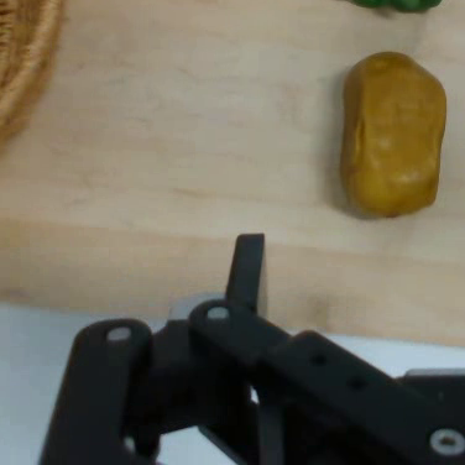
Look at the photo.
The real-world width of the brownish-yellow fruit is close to 0.051 meters.
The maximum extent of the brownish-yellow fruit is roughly 0.086 meters.
